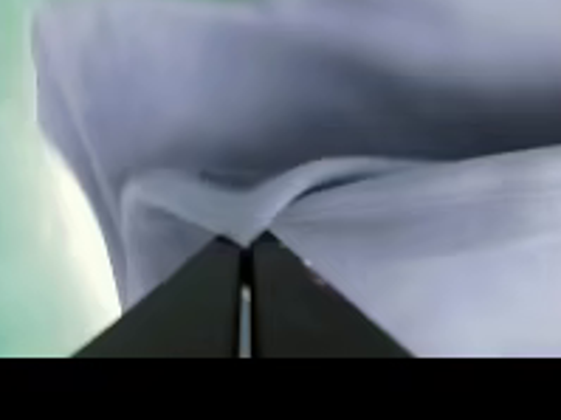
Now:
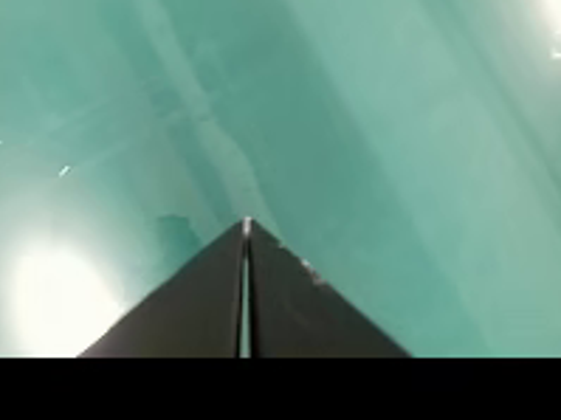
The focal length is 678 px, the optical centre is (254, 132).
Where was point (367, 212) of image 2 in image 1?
out of view
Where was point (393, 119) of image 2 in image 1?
out of view
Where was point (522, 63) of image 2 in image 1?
out of view
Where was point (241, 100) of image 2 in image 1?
out of view
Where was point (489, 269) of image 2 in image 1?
out of view
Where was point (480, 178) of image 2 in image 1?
out of view
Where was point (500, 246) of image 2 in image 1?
out of view
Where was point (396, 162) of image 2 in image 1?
out of view
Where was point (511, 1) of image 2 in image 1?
out of view
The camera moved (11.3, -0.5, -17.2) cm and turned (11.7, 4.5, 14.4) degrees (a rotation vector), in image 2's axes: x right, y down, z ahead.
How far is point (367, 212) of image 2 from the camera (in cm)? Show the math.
In image 1: out of view, so can't triangulate
Estimated depth: about 43.9 cm
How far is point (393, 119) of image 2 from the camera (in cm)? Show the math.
In image 1: out of view, so can't triangulate
Estimated depth: about 45.2 cm
